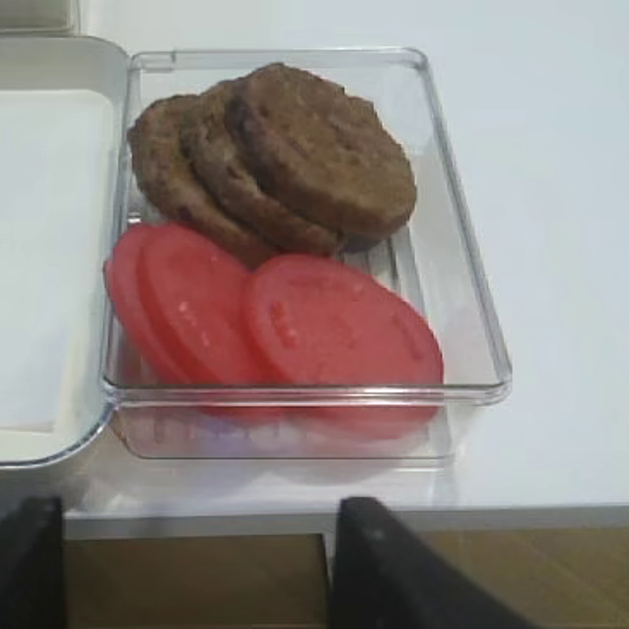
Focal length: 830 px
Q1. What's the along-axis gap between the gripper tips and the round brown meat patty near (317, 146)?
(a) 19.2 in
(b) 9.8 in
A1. b

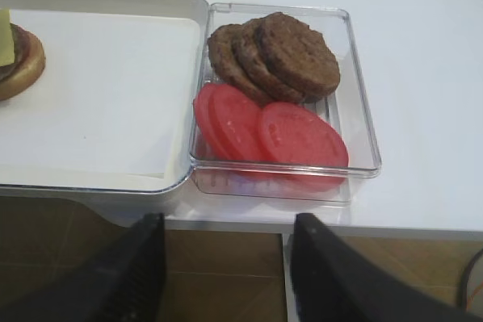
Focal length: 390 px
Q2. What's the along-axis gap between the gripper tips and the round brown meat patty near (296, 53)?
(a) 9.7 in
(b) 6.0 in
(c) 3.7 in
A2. a

